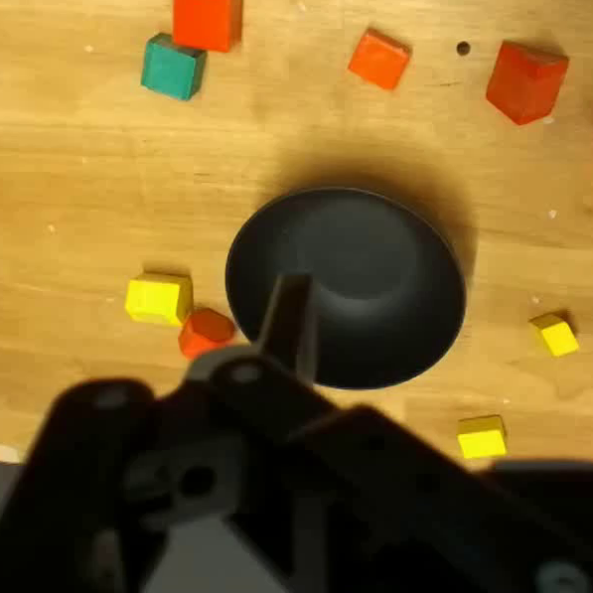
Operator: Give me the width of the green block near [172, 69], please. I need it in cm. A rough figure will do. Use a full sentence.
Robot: The green block near [172, 69] measures 4 cm across.
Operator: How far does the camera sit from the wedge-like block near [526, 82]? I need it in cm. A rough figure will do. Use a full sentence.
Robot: In camera coordinates, the wedge-like block near [526, 82] has a depth of 45 cm.
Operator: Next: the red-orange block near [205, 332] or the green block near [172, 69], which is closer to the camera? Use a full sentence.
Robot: Of the red-orange block near [205, 332] and the green block near [172, 69], nearest the camera position is the green block.
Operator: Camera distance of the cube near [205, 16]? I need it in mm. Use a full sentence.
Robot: Seen from the camera, the cube near [205, 16] lies at a depth of 463 mm.
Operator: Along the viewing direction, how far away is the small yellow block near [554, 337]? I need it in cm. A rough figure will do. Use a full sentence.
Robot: The camera sees the small yellow block near [554, 337] at a depth of 56 cm.
